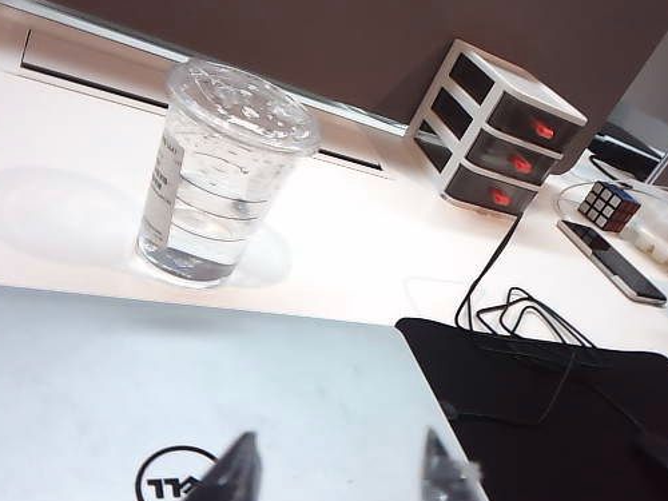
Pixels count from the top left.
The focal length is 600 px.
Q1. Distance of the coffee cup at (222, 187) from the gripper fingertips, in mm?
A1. approximately 266 mm

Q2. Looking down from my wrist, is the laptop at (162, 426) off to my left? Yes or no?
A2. yes

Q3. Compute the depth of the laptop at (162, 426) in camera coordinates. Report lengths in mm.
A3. approximately 269 mm

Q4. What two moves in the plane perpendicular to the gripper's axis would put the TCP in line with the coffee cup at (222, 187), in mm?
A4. left 93 mm, down 73 mm

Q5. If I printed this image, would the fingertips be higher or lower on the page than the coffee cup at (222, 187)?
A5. lower

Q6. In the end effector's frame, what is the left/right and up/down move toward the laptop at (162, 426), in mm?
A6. left 97 mm, down 134 mm

